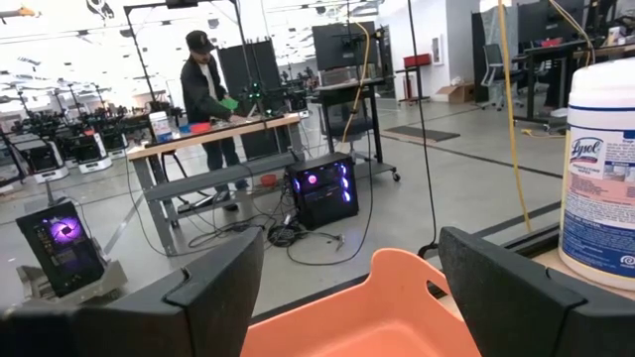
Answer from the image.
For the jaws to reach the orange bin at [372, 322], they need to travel 40 mm to the right, 180 mm down and 150 mm forward.
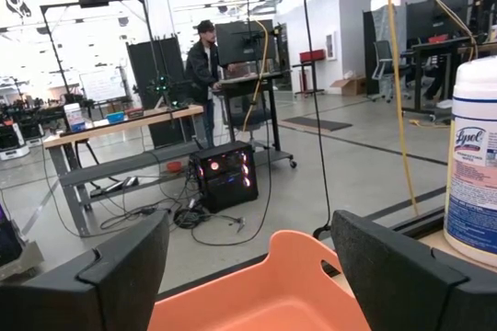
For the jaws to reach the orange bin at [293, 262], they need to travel 63 mm to the right, 139 mm down and 157 mm forward.
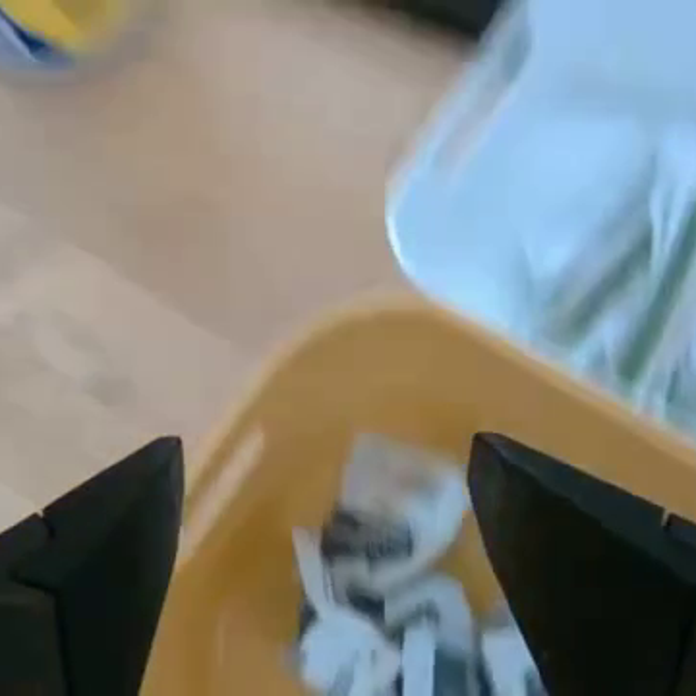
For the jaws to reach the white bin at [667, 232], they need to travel 131 mm to the right, 18 mm up and 124 mm forward.
